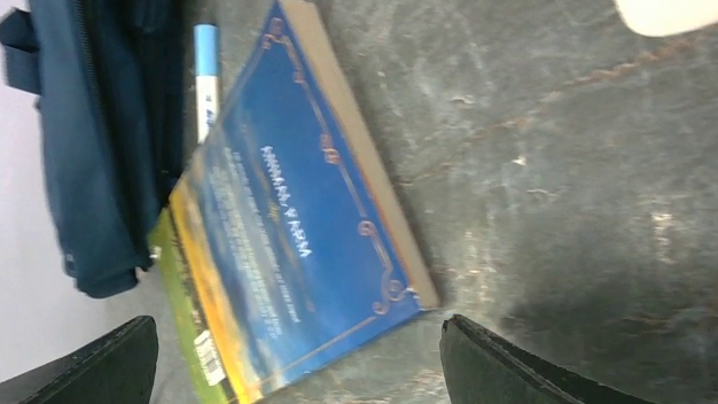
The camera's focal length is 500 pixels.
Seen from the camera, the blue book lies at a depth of 224 mm.
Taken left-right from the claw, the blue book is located 4 mm to the left.
